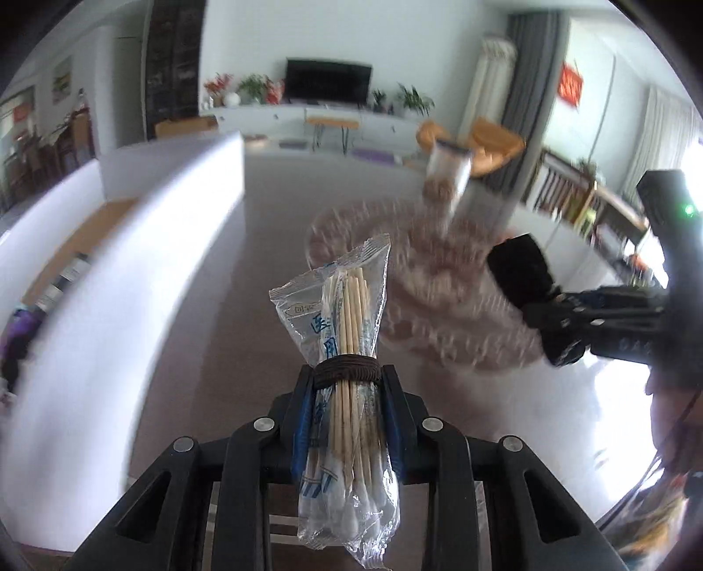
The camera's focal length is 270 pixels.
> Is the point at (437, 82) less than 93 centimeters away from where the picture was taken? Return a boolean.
false
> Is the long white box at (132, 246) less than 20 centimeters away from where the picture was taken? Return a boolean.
true
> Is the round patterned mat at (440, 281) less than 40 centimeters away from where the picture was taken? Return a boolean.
true
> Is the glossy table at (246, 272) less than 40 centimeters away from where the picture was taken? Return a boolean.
true
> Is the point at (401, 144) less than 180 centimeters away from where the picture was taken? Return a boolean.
false
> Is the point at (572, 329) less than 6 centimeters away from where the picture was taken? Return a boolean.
false
